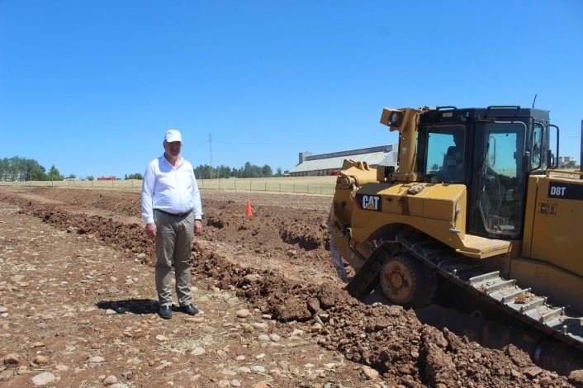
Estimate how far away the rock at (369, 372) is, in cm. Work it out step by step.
Edge pixels: (360, 368), (378, 376)
Actual size ≈ 16.4 cm
Apparent size = √((378 − 360)² + (376 − 368)²) = 20 px
Focal length ≈ 450 px
Depth = focal length × actual size ÷ apparent size = 450 × 16.4 ÷ 20 = 369.0 cm
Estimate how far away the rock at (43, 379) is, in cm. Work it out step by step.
Edge pixels: (32, 383), (54, 375)
Actual size ≈ 17.0 cm
Apparent size = √((54 − 32)² + (383 − 375)²) = 23 px
Depth = focal length × actual size ÷ apparent size = 450 × 17.0 ÷ 23 = 332.6 cm
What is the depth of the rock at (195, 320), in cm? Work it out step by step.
Edge pixels: (184, 319), (203, 320)
Actual size ≈ 20.4 cm
Apparent size = √((203 − 184)² + (320 − 319)²) = 19 px
Depth = focal length × actual size ÷ apparent size = 450 × 20.4 ÷ 19 = 483.2 cm
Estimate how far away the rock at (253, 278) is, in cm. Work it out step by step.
Edge pixels: (243, 279), (261, 277)
Actual size ≈ 24.0 cm
Apparent size = √((261 − 243)² + (279 − 277)²) = 18 px
Depth = focal length × actual size ÷ apparent size = 450 × 24.0 ÷ 18 = 600.0 cm
